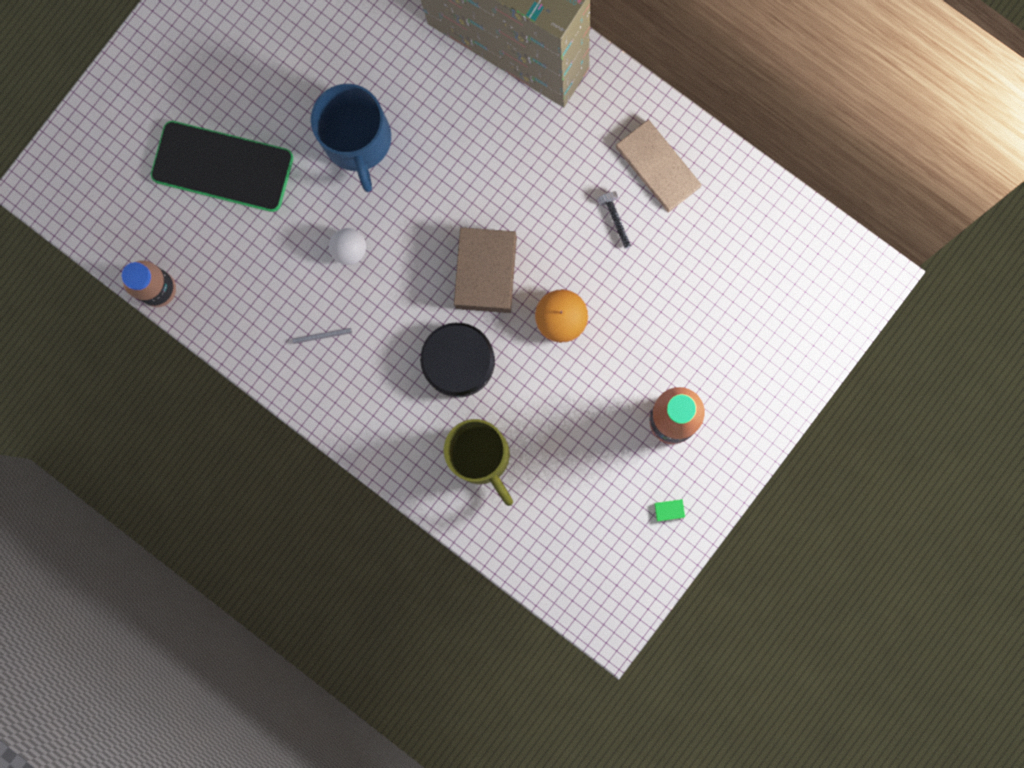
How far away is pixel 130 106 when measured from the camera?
210.8cm

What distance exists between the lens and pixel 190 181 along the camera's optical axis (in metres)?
2.089

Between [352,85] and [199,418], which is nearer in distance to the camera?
[352,85]

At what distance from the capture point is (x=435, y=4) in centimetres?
198.3

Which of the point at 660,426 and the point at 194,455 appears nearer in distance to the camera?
the point at 660,426

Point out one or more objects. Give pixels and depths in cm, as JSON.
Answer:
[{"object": "ball", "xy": [347, 246], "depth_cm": 203.9}]

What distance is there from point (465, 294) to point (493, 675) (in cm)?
105.2

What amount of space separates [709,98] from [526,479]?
0.624m

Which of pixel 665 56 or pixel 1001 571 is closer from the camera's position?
pixel 665 56

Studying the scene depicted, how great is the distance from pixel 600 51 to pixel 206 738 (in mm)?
932

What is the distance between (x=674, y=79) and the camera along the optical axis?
238.5cm

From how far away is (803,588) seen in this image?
2898 mm

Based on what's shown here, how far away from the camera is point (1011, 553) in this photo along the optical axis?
2889mm

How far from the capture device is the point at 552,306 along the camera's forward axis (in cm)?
201.1

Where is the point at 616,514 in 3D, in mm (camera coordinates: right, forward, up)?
(120, 2042, -150)

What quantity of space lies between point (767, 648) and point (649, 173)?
1.106 m

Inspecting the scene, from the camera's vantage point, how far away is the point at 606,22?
7.748 feet

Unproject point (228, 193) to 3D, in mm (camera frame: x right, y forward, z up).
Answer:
(-334, 2085, 224)
